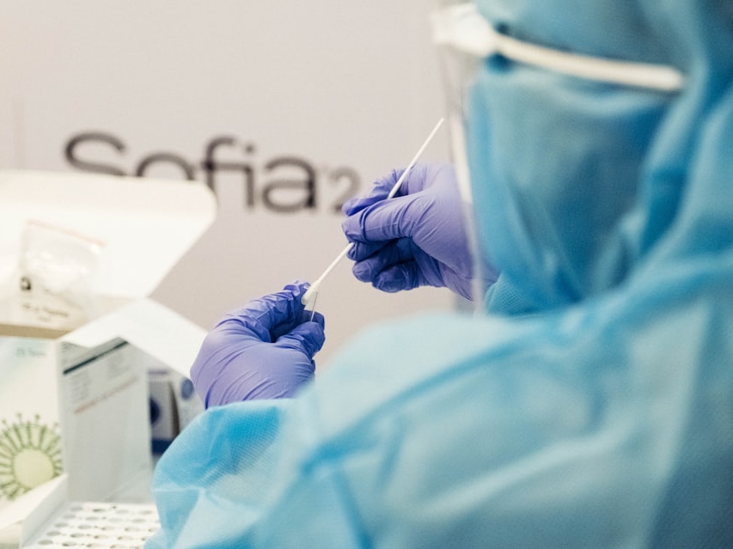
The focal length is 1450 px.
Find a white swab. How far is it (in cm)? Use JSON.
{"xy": [342, 255], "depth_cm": 81.5}
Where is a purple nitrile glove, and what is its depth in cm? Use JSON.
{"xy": [412, 234], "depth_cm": 81.6}
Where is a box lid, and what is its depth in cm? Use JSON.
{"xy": [78, 209], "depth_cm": 94.5}
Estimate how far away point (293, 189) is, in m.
1.21
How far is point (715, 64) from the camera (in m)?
0.49
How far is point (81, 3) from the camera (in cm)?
120.9
